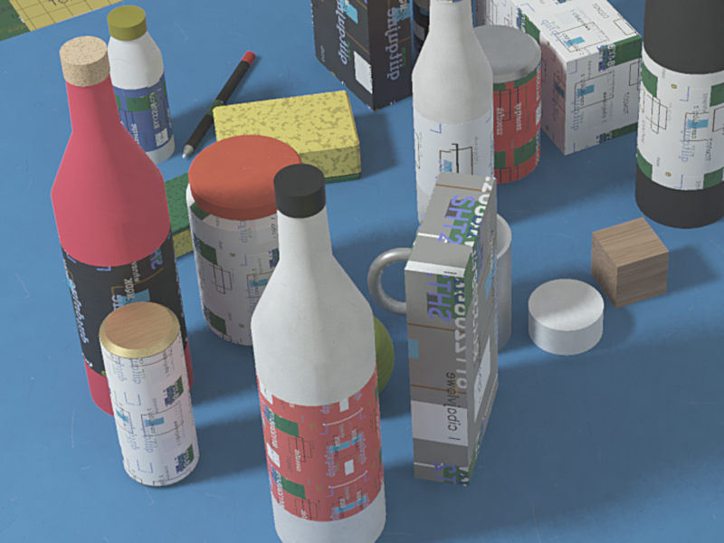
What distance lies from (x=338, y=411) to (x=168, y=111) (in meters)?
0.473

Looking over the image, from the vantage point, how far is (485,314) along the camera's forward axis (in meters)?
1.384

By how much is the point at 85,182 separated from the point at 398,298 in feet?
1.013

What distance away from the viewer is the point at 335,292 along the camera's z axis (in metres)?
1.240

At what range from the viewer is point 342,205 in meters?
1.639

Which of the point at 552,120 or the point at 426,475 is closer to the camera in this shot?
the point at 426,475

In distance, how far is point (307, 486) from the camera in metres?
1.326

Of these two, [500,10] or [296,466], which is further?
[500,10]

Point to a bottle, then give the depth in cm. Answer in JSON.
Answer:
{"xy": [317, 379], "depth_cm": 125.7}

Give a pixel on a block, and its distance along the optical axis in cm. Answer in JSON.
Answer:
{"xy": [629, 262], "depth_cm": 151.2}

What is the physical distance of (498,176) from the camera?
163.7 centimetres

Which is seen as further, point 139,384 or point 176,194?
point 176,194

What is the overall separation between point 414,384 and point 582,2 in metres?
0.444

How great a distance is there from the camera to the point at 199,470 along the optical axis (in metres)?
1.440

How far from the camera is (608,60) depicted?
1.625 metres

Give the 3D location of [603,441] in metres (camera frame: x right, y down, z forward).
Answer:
(0.169, 0.119, 1.441)

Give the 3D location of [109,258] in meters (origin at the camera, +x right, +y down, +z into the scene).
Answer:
(-0.169, -0.009, 1.372)

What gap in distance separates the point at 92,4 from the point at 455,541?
2.053 meters

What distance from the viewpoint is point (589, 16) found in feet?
5.406
